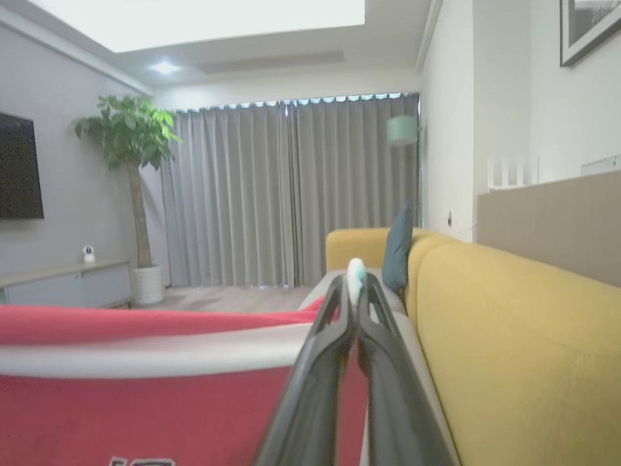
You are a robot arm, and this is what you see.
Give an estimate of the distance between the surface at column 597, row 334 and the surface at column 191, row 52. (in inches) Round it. 147in.
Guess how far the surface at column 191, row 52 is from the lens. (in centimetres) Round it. 325cm.
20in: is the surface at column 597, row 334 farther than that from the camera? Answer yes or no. No.
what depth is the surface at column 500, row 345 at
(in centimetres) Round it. 45cm.
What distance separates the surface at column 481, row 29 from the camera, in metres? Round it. 1.50m.
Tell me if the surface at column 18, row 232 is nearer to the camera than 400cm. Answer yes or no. Yes.
